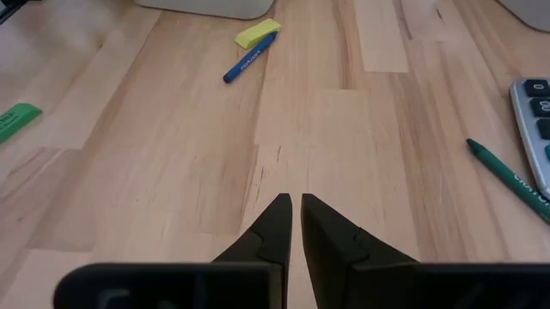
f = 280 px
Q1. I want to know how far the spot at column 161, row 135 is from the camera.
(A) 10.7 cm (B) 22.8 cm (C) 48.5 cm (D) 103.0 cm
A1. B

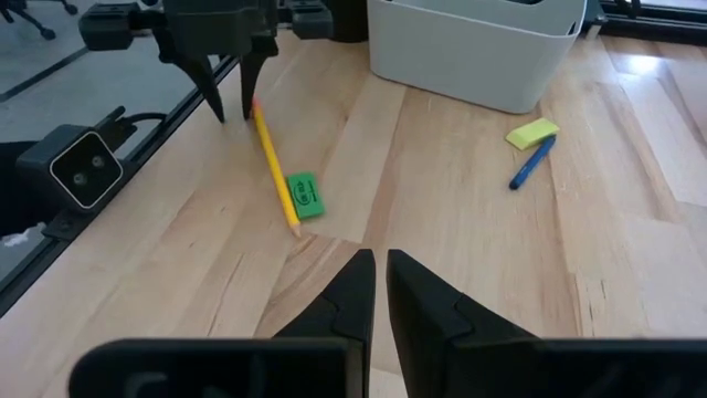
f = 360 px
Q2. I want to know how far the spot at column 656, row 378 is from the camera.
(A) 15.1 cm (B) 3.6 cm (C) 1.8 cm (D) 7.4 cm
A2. B

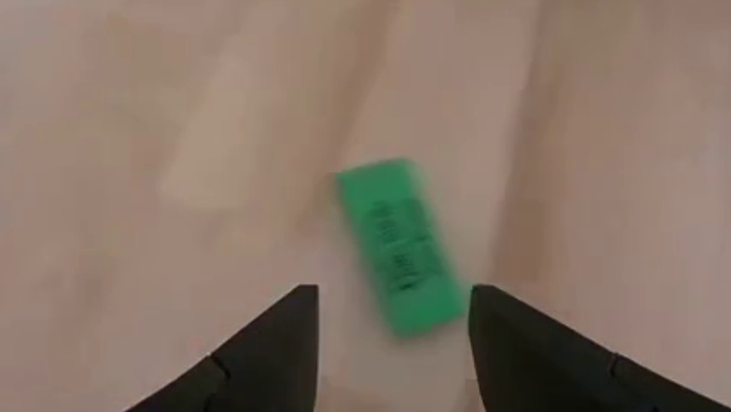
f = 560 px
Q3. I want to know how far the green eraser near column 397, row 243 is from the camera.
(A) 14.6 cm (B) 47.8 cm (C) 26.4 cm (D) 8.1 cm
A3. A

